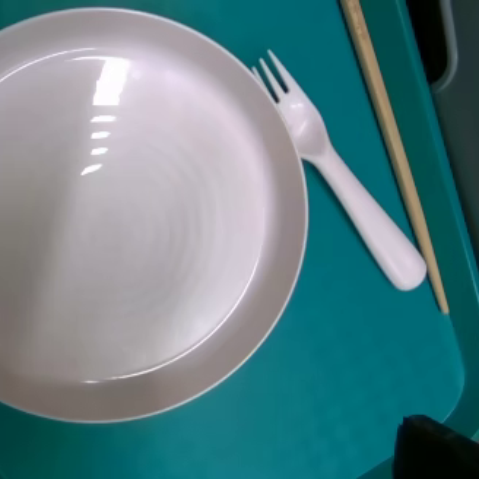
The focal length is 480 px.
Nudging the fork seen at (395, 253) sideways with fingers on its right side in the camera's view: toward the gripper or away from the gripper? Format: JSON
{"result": "toward the gripper"}
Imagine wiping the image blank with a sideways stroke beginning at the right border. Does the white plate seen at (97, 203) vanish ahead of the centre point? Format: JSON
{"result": "no"}
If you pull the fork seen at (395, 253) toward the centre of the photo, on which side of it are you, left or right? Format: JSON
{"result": "left"}
